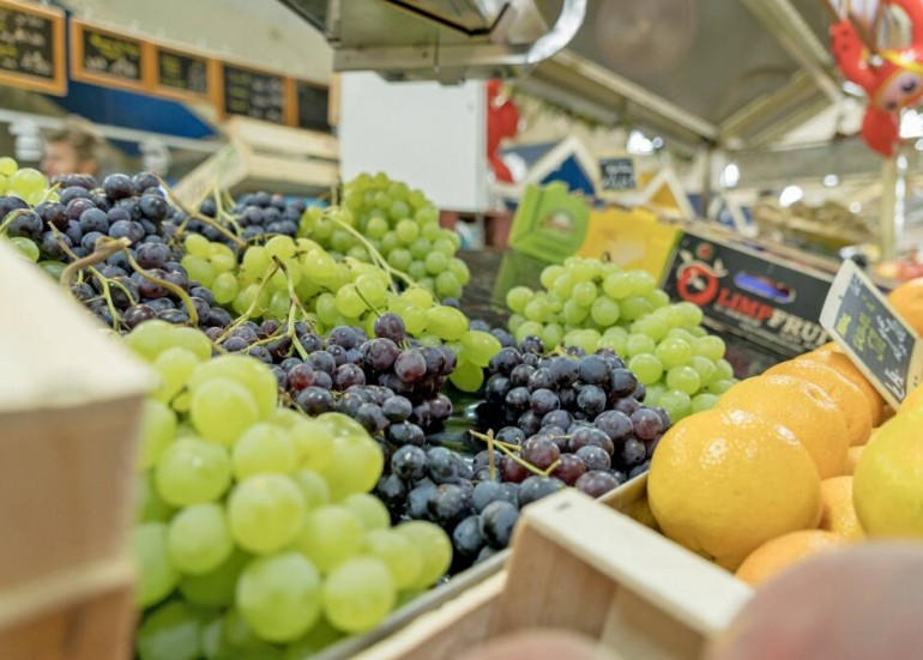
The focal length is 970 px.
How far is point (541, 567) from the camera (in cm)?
35.2
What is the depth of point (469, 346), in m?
0.573
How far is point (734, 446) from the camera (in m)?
0.424
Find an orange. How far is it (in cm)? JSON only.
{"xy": [731, 484], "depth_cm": 41.8}
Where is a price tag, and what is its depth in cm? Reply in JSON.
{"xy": [873, 334], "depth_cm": 61.0}
